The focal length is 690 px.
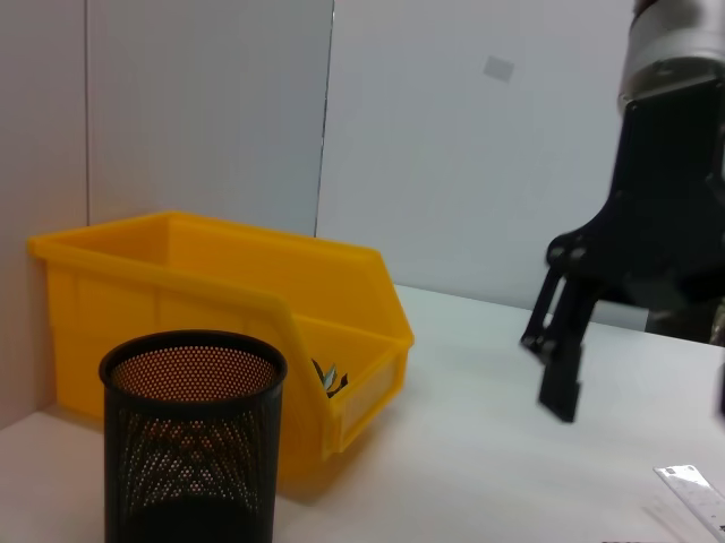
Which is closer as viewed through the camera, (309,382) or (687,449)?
(309,382)

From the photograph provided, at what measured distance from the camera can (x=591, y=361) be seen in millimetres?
653

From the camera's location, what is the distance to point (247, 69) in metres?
0.642

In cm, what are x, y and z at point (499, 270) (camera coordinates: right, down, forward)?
(16.8, -0.4, 80.5)

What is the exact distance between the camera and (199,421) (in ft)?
0.919

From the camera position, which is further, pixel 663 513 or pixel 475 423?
pixel 475 423

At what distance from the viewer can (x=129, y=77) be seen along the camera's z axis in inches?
19.50

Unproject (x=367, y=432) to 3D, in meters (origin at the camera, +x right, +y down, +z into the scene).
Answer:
(0.009, 0.111, 0.480)

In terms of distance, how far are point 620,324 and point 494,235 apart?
171mm

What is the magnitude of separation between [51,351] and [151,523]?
0.212 metres

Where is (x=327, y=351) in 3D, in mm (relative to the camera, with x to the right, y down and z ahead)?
(-20, 57, 506)

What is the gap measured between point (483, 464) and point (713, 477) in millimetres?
157

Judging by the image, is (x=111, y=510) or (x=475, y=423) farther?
(x=475, y=423)

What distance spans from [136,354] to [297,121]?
1.558ft

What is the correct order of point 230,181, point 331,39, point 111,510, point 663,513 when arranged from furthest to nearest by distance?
point 331,39, point 230,181, point 663,513, point 111,510

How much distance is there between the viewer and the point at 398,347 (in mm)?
472

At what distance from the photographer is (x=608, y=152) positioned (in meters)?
0.742

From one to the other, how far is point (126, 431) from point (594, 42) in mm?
632

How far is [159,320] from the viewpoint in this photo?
0.409 m

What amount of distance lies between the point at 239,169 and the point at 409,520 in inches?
15.35

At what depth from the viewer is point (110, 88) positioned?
0.478 meters

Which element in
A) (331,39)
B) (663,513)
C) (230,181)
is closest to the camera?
(663,513)

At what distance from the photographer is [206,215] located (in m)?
0.618
